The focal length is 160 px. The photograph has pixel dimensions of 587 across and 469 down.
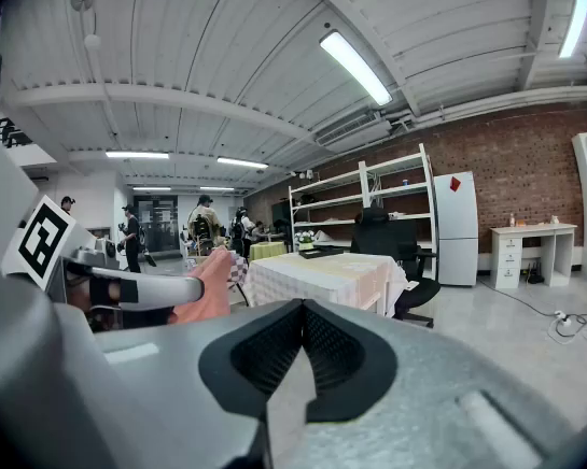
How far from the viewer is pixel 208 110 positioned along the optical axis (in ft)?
5.671

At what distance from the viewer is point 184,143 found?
9.001ft

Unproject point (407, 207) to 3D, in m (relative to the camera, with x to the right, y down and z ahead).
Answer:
(1.977, -0.449, 2.407)

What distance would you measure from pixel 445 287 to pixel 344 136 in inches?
116.24

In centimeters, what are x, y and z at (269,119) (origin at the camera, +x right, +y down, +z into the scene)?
(-41.4, -186.4, 227.8)

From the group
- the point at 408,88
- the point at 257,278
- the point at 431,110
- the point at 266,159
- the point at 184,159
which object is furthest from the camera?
the point at 266,159

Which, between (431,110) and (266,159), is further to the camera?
(266,159)

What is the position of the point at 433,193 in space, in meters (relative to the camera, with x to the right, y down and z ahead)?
(1.897, -0.531, 1.713)

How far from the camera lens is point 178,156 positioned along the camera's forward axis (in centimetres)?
310.6

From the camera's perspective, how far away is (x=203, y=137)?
2.667m

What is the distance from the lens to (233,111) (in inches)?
74.54

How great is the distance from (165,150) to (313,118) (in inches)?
126.99

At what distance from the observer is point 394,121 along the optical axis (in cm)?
199.4

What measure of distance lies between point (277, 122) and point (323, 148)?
5.257 feet

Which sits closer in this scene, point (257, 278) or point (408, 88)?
point (257, 278)

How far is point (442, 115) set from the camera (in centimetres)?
147.5

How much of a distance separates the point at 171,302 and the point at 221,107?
2.618 m

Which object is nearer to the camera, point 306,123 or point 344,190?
point 306,123

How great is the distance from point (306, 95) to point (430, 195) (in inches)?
87.22

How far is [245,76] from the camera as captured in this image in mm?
1436

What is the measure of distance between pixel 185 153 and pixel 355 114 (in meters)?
3.733

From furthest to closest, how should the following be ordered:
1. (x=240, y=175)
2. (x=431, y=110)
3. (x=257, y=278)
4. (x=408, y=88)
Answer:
1. (x=240, y=175)
2. (x=431, y=110)
3. (x=408, y=88)
4. (x=257, y=278)

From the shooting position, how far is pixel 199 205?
2529 millimetres
